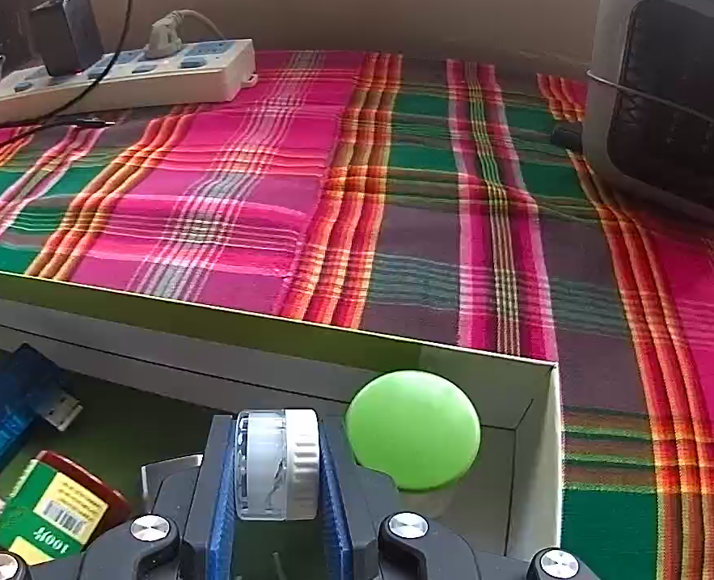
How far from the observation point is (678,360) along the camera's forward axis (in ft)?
0.569

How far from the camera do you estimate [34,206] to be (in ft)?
0.767

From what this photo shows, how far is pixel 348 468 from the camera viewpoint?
9.8 cm

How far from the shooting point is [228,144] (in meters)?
0.282

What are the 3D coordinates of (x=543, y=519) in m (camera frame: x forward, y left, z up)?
(0.105, -0.047, -0.054)

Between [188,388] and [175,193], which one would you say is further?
[175,193]

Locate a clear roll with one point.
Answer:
(276, 464)

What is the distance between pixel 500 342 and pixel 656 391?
6.8 centimetres

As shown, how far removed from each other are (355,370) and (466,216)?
12.1 centimetres

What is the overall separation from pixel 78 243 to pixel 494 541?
21.9 cm

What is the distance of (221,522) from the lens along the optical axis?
7.9 cm

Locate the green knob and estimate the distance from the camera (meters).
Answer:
(414, 429), 0.117 meters

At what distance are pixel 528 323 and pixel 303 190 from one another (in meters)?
0.127

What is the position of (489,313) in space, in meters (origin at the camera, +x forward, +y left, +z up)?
(0.190, -0.052, -0.009)

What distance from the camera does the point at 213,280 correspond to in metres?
0.198

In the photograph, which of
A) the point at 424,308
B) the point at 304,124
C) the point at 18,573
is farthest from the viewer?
the point at 304,124

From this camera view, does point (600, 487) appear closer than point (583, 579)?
No

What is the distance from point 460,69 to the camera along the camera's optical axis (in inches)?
14.84

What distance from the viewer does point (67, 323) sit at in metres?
0.157
